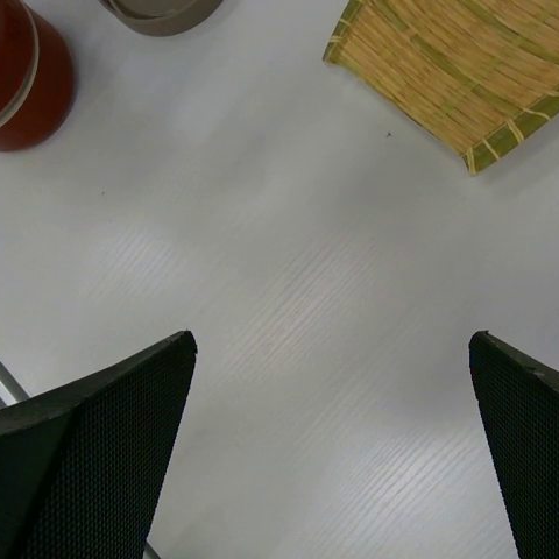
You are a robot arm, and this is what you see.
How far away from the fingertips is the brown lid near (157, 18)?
311 millimeters.
